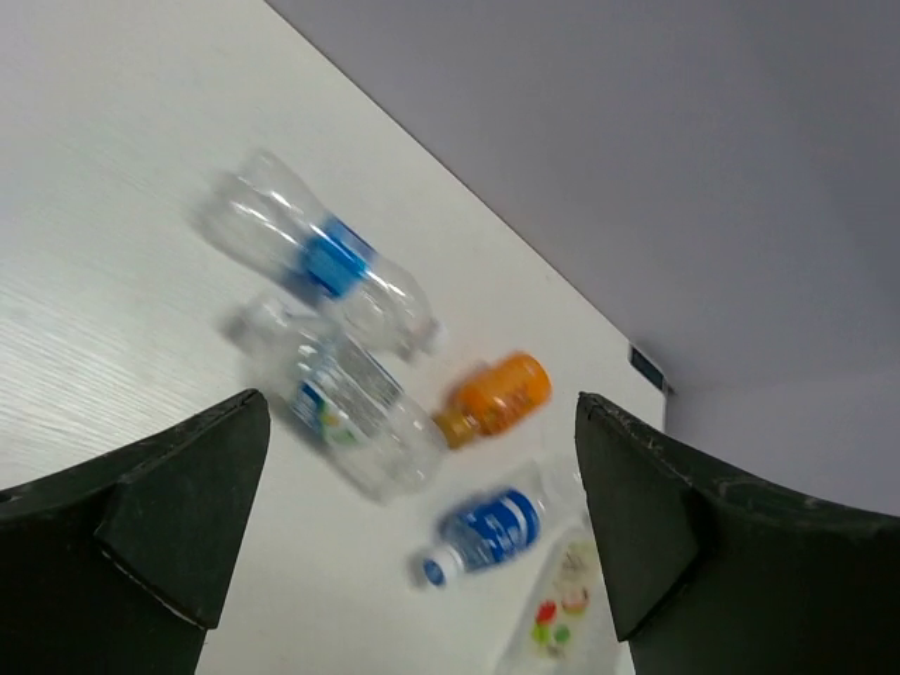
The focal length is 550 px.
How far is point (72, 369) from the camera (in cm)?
34.5
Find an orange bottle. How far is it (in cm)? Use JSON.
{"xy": [504, 393], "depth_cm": 52.7}
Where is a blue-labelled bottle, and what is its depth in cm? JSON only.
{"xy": [498, 523], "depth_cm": 49.6}
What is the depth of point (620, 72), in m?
0.477
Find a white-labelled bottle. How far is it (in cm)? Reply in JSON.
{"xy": [348, 421], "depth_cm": 40.8}
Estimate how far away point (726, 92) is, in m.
0.469
